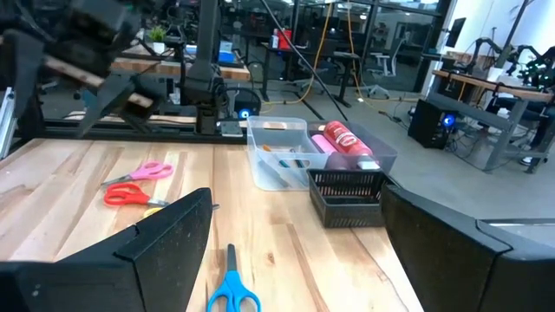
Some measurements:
**How far does the hand have to reach forward to get level with the blue scissors?**
About 144 mm

**Which horizontal and vertical shift centers the end effector on the blue scissors?**
61 mm left, 197 mm down

